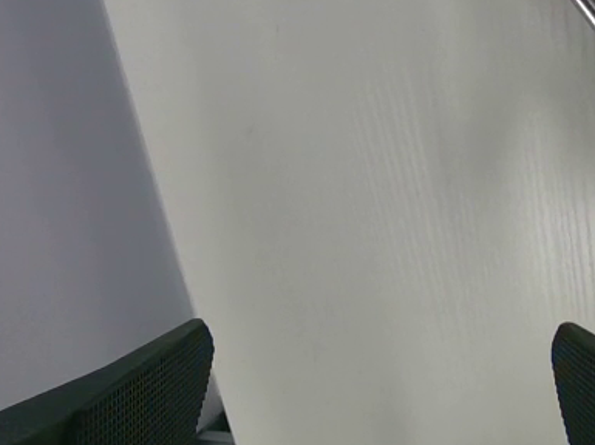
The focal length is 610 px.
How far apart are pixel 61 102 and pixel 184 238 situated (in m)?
0.103

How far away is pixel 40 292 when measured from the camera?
1.149ft

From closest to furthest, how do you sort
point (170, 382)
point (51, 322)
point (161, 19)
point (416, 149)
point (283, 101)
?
point (170, 382) → point (416, 149) → point (283, 101) → point (161, 19) → point (51, 322)

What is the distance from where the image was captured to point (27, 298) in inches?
13.51

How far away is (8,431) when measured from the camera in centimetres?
8.5

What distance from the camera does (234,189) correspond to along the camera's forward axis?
0.334 metres

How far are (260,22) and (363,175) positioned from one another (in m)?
0.088

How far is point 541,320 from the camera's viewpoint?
264mm

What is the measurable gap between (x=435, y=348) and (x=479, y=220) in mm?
73

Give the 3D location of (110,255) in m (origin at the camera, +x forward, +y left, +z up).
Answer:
(0.388, 0.113, -0.021)

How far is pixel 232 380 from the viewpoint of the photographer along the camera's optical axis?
1.239ft

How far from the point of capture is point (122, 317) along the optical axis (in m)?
0.393

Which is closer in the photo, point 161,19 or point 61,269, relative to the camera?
point 161,19

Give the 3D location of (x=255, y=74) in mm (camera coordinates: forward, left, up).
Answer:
(306, 20, 72)

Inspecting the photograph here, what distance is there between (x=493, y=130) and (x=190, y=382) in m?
0.174

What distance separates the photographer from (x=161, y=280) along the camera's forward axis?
385 millimetres

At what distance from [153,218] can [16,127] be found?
0.277 feet

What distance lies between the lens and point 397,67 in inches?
10.48

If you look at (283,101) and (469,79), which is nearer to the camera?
(469,79)

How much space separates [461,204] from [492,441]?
12.6 cm

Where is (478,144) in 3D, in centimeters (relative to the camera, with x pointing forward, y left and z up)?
(25.7, -7.9, 3.4)

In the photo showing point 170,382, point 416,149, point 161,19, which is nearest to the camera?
point 170,382
